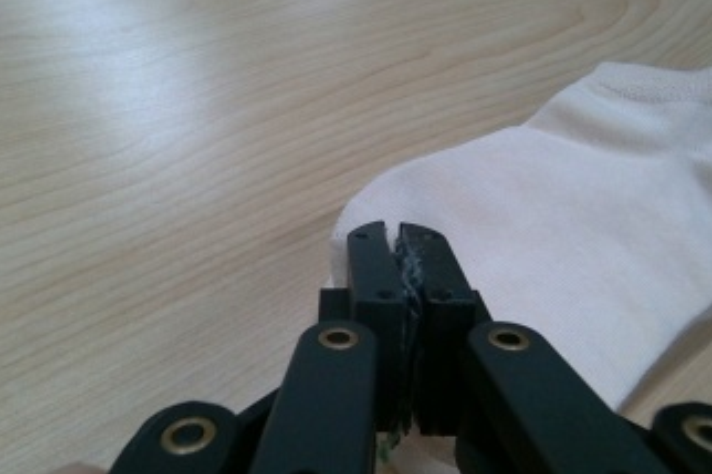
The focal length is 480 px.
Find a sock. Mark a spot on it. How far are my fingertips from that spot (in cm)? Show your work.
Where the fingertips would meet: at (386, 289), depth: about 11.4 cm
Sock: at (620, 211), depth: about 14.7 cm
Forward = object depth - fingertip depth = 14.7 - 11.4 = 3.3 cm
Right of the fingertips: about 7.5 cm
Down from the fingertips: about -2.2 cm
Straight-line distance = sqrt(forward^2 + right^2 + down^2) = sqrt(3.3^2 + 7.5^2 + (-2.2)^2) = 8.5 cm
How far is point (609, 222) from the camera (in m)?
0.144
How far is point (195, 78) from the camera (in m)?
0.221
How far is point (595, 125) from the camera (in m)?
0.165
